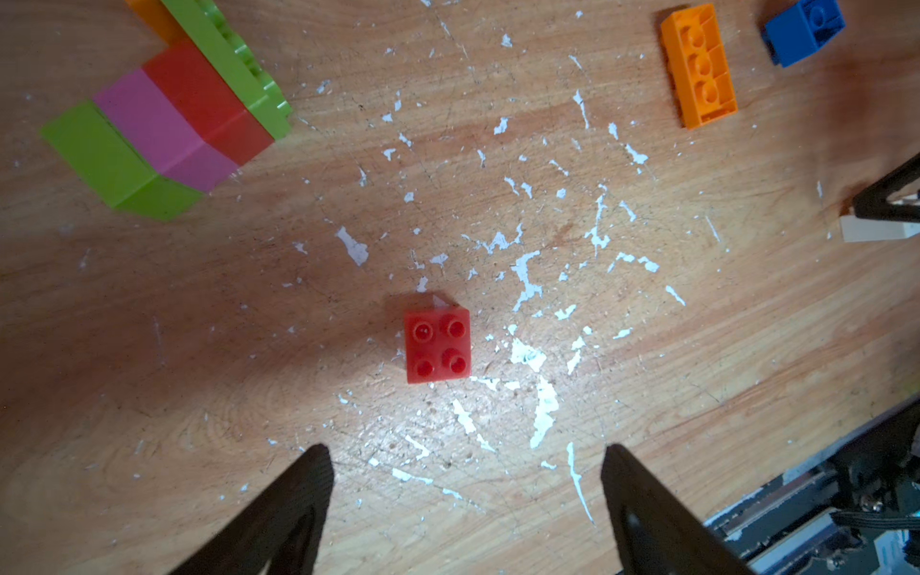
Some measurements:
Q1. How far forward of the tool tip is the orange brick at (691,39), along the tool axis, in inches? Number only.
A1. 7.1

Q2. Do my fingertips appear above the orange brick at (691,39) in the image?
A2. no

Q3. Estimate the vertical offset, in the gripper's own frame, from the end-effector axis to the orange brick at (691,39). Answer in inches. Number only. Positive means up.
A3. 4.8

